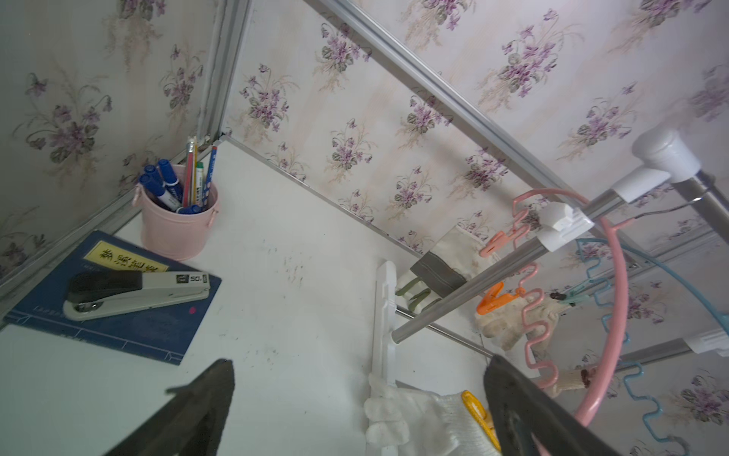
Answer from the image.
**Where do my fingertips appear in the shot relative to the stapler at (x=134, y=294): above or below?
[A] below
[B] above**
A

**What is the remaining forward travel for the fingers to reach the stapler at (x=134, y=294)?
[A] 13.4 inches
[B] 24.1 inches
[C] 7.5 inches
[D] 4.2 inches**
C

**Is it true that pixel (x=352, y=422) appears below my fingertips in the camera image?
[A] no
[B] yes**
B

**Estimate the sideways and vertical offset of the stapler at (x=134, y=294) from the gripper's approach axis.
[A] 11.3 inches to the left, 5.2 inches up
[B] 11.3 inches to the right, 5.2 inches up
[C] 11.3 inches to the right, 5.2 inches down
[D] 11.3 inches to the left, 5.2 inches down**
D

